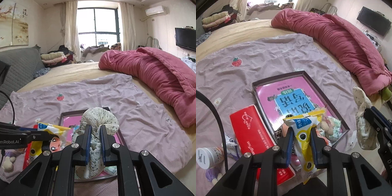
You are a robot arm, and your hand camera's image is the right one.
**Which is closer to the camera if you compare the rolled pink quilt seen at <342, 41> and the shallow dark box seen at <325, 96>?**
shallow dark box

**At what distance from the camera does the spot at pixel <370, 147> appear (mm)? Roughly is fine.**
97

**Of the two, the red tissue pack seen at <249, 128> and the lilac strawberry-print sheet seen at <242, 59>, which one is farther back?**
lilac strawberry-print sheet

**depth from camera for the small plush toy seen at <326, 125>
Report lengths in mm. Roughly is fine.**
226

